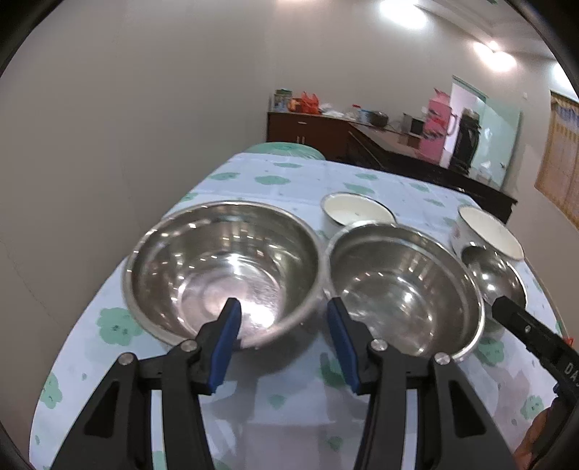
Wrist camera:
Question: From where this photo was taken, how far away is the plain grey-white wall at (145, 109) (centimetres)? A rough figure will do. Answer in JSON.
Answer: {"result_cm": 47}

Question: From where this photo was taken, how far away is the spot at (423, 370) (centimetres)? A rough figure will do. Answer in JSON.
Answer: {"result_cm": 6}

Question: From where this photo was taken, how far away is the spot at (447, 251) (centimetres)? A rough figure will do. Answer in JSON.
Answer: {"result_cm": 20}

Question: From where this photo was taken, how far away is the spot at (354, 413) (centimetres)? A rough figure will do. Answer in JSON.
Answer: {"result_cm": 13}

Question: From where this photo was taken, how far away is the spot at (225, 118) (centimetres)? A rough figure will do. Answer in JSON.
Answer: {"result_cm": 111}

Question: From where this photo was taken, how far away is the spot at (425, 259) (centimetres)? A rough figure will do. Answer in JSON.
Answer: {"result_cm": 22}

